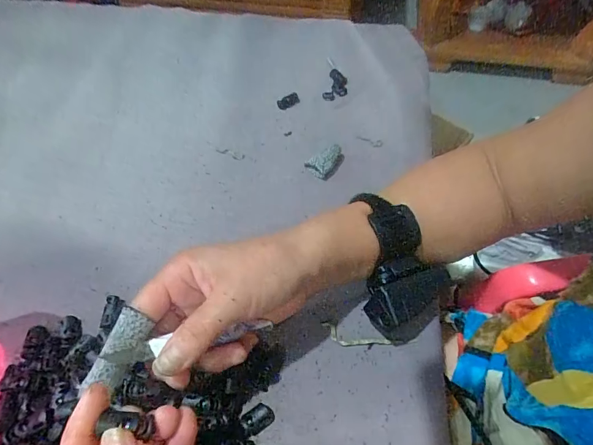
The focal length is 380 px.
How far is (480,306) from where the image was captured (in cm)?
42.6

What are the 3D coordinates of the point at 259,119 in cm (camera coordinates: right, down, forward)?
(-4.5, -12.4, 45.9)

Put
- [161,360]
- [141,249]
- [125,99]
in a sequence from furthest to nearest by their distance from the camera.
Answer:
[125,99] → [141,249] → [161,360]

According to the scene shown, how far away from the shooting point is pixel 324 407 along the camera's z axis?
0.275 metres

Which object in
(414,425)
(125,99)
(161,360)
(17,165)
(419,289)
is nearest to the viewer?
(161,360)

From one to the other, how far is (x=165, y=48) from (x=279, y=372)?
47.3 centimetres

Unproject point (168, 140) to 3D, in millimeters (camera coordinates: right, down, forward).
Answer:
(-151, -96, 446)

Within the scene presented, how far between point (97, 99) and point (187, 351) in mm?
400

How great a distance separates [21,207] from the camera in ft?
1.282

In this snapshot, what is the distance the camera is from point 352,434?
0.870 ft

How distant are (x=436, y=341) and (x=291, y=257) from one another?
0.150 meters

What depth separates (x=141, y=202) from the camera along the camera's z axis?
1.284ft

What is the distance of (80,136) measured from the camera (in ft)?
1.468

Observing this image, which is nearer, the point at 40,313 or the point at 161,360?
the point at 161,360

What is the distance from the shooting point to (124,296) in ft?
1.082

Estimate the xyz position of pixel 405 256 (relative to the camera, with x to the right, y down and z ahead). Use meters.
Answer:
(0.084, 0.026, 0.290)

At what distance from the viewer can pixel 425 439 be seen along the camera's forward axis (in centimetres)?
26.5

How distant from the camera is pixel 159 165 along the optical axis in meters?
0.419

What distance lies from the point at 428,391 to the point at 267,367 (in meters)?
0.123

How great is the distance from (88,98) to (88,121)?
0.038 metres

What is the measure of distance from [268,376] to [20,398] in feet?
0.565

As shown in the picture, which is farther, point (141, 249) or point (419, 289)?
point (141, 249)

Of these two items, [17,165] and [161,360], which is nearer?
[161,360]
